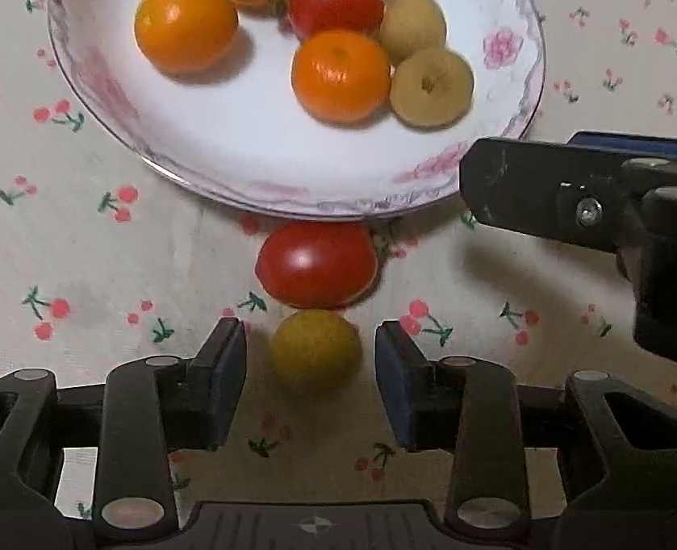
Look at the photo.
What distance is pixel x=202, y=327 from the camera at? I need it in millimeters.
186

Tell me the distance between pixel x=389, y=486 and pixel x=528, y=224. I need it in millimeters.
104

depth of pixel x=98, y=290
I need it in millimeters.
180

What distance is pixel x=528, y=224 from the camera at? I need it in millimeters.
117

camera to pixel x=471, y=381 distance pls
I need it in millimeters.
102

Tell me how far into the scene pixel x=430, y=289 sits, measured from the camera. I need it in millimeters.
207

